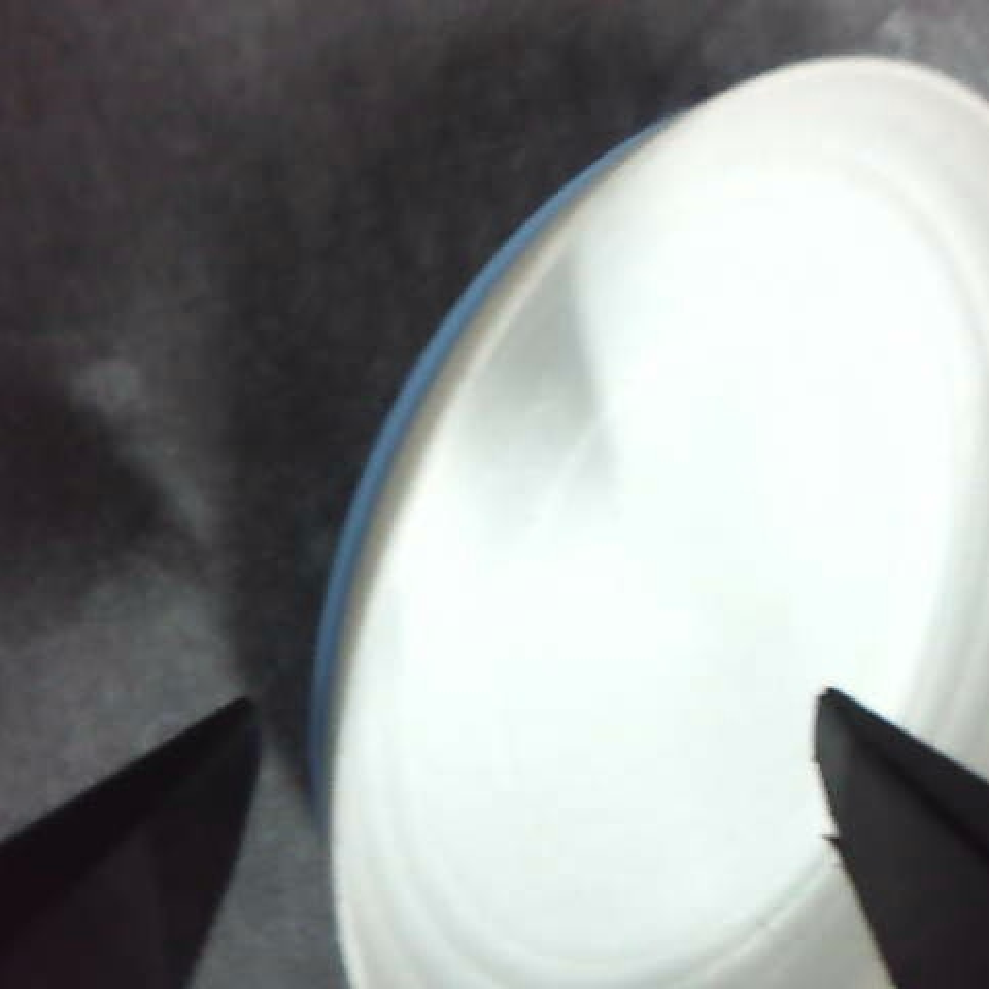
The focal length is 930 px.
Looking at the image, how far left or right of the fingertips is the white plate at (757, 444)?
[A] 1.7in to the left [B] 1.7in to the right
B
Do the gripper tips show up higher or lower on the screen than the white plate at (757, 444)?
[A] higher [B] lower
B
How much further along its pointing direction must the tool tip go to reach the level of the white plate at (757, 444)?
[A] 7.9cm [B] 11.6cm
A
